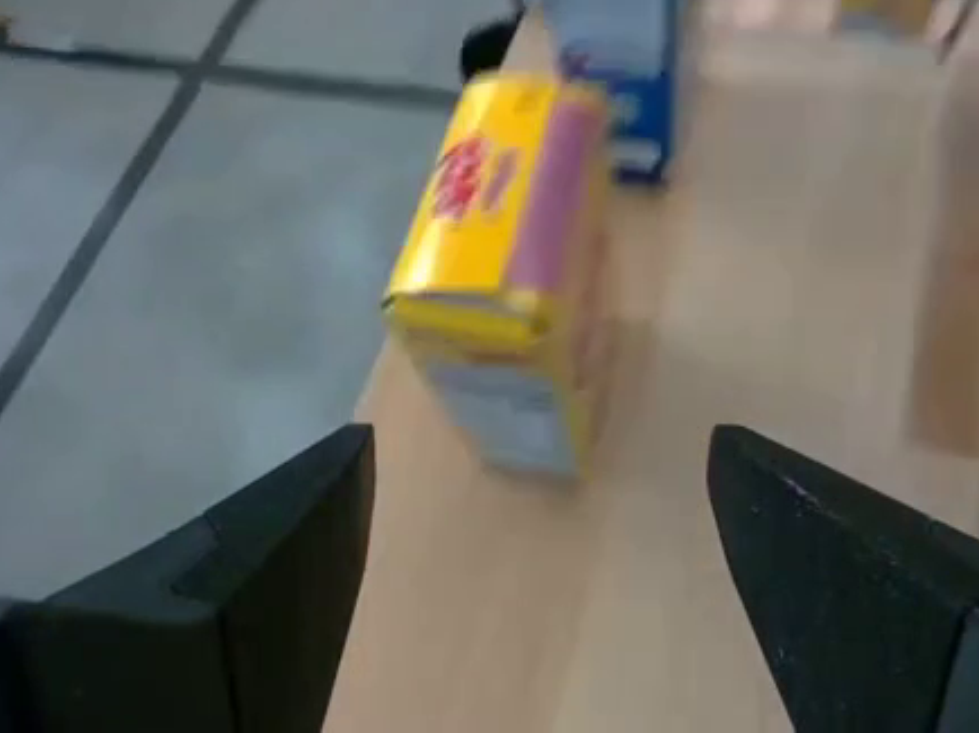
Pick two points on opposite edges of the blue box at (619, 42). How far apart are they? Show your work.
Physical size ≈ 4.6 cm
Endpoints: (550, 32), (684, 53)
Size in the image = √((684 − 550)² + (53 − 32)²) = 136 px
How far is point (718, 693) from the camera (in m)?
0.226
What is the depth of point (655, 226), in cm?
30.6
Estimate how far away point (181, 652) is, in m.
0.052
